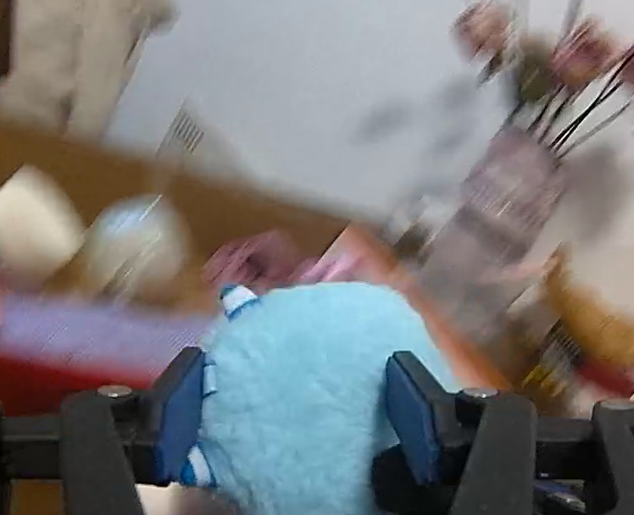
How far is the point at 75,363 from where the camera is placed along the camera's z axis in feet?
0.73

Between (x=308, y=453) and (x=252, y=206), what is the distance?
382 millimetres

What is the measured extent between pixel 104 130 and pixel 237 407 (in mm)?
1062

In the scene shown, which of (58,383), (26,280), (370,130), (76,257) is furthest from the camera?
(370,130)

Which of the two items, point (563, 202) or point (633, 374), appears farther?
point (563, 202)

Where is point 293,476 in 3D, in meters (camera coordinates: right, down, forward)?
(-0.005, 0.050, 0.137)

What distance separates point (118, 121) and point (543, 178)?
1.46 meters

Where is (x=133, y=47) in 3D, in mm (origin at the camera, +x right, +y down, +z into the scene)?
(-336, -380, 1077)

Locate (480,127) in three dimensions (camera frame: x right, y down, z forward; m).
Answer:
(0.275, -0.216, 1.025)

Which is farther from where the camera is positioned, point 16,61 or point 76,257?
point 16,61

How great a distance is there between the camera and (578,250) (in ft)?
2.89

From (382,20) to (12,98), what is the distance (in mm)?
726

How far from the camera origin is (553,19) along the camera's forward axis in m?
0.95

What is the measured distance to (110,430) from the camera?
91mm

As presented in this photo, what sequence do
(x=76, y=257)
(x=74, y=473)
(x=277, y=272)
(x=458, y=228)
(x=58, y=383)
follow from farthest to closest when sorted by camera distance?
(x=458, y=228) > (x=277, y=272) > (x=76, y=257) > (x=58, y=383) > (x=74, y=473)

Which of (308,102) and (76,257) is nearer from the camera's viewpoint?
(76,257)

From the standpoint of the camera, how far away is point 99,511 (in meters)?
0.07

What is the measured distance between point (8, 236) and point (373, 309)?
0.842 ft

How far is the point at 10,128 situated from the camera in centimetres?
37.4

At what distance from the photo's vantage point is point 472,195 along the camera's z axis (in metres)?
0.87

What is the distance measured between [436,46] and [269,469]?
1.09m

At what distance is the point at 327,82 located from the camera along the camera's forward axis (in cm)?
129.1

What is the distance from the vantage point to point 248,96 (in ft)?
4.79
